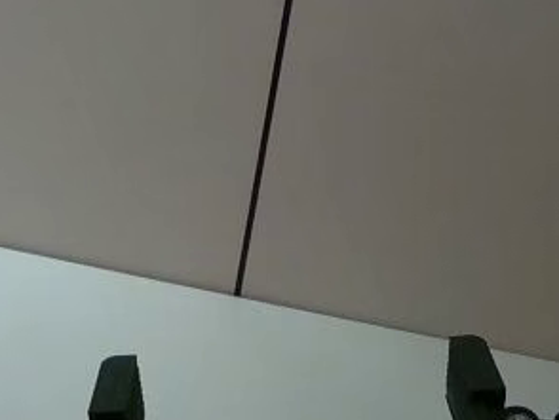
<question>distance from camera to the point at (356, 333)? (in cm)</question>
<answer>Depth: 51.4 cm.</answer>
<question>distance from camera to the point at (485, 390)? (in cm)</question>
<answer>Depth: 16.5 cm.</answer>
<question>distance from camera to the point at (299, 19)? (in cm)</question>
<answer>Depth: 42.1 cm.</answer>
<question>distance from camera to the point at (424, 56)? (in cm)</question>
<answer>Depth: 42.2 cm.</answer>
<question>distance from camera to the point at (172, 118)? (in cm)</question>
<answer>Depth: 46.4 cm.</answer>
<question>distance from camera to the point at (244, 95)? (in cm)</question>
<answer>Depth: 45.0 cm.</answer>
